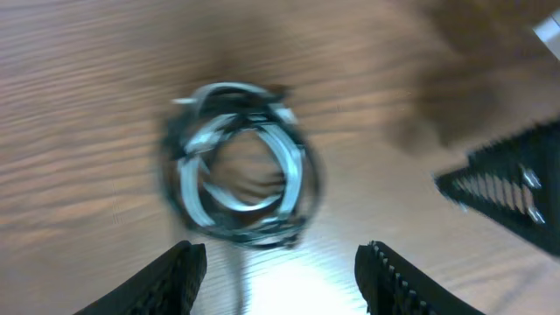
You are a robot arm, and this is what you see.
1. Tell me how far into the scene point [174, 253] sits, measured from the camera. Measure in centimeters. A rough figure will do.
8 cm
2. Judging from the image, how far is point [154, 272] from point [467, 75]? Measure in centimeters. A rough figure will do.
32 cm
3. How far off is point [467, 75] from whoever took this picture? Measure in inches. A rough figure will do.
11 in
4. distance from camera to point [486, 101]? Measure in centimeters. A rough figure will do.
28 cm
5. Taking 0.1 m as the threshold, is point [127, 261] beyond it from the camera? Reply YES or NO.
YES
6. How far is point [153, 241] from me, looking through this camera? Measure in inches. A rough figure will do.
10 in
